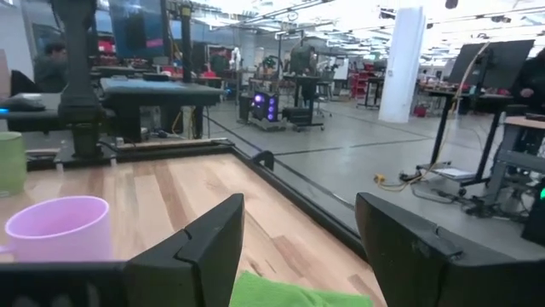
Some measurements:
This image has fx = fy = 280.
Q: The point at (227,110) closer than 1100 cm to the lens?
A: Yes.
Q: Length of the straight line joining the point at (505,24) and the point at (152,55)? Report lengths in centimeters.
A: 631.4 cm.
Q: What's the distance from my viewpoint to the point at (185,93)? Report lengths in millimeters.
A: 1118 mm.
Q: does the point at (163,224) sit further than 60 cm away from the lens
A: No.
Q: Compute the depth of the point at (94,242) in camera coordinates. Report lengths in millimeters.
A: 280 mm.
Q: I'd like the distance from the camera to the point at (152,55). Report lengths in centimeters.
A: 98.0 cm.
